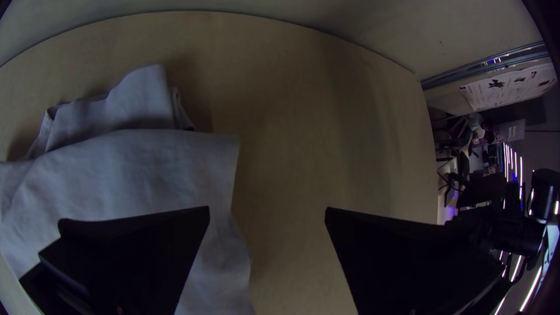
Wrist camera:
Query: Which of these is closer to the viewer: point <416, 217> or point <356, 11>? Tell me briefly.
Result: Point <356, 11>, by the look of it.
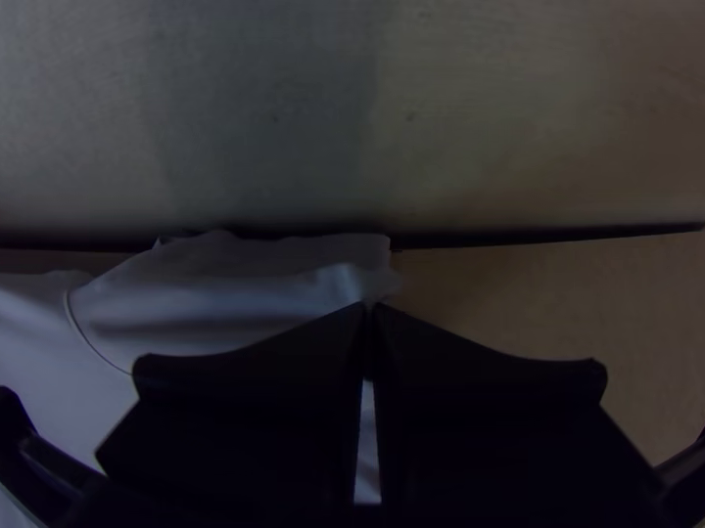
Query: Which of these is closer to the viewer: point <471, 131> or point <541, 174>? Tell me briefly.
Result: Point <471, 131>, by the look of it.
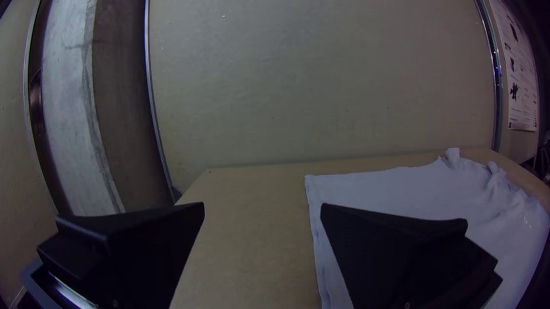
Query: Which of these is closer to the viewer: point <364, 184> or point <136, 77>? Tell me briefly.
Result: Point <364, 184>, by the look of it.
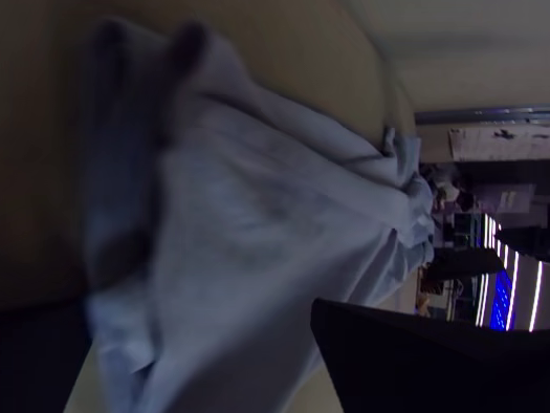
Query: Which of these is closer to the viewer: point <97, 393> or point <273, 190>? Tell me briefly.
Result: Point <97, 393>, by the look of it.
